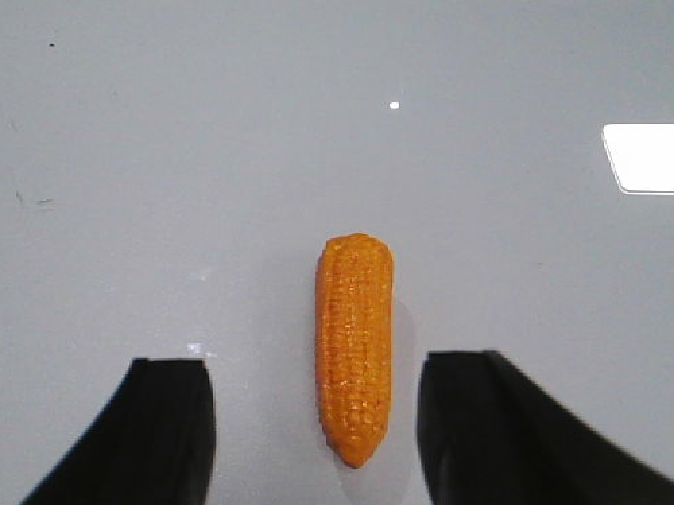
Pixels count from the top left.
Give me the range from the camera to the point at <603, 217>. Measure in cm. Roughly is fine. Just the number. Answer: 46
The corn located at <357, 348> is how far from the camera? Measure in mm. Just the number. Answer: 351
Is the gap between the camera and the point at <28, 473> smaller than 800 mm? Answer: Yes.
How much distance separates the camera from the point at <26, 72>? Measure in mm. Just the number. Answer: 586
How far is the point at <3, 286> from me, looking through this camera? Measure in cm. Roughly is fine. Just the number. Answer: 42
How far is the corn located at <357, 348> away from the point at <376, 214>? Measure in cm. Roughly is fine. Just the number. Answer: 14
